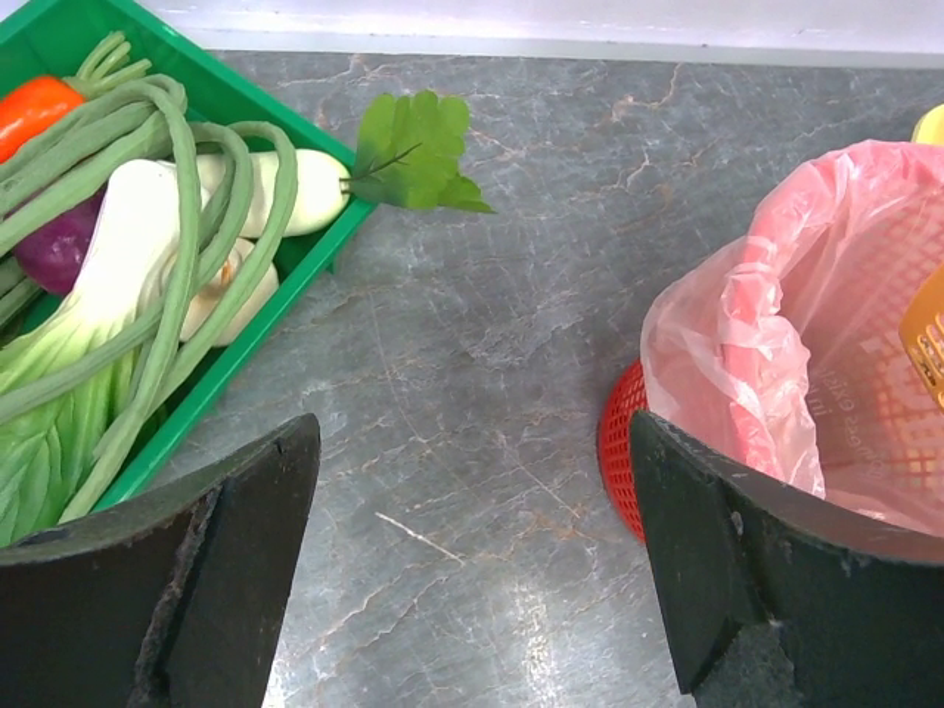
How far does the green tray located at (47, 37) sit to either side of the jaws?
A. right by 27.5cm
B. left by 27.5cm
B

Robot, how far forward along the gripper's axis is the pink bag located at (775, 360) from your fingertips?
A. 11.4cm
B. 38.9cm
C. 21.1cm
D. 6.2cm
D

Sideways adjustment for the red basket located at (627, 397)?
A. right by 9.9cm
B. left by 9.9cm
A

can u tell if the pink bag is left or right of gripper
A. left
B. right
B

How far must I push the gripper forward so the fingertips line up with the red basket located at (627, 397)?
A. 26.4cm
B. 91.0cm
C. 14.2cm
D. 49.1cm
C

Tell me the along-axis distance from the gripper's tips to the green tray.
A. 52.1cm
B. 86.1cm
C. 31.5cm
C

